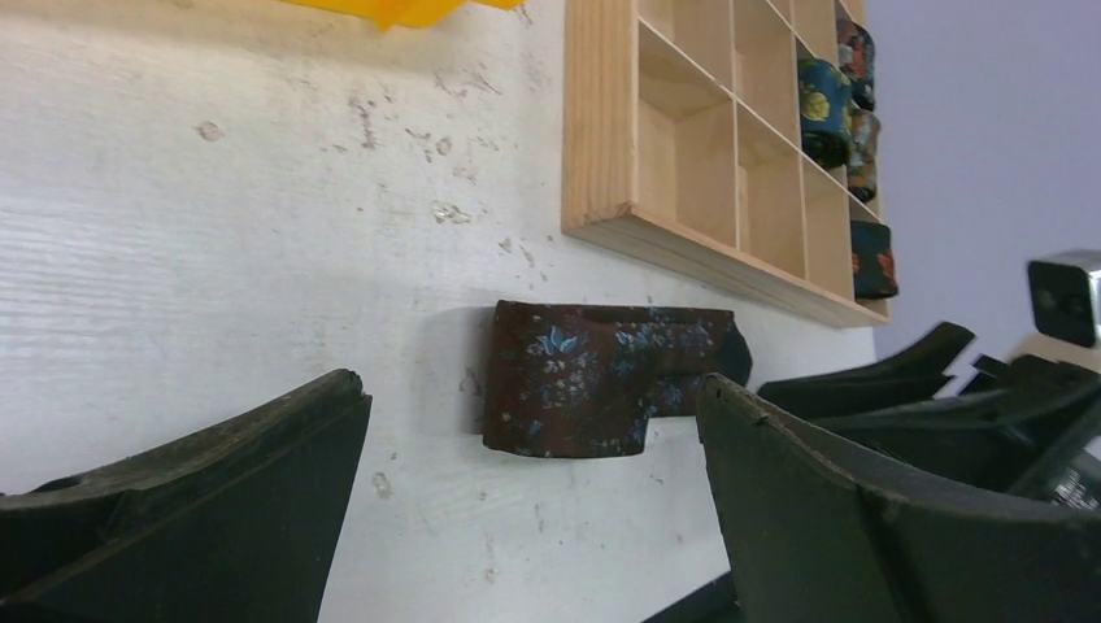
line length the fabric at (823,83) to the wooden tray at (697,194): 18 centimetres
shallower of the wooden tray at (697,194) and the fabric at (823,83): The wooden tray
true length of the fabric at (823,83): 9 centimetres
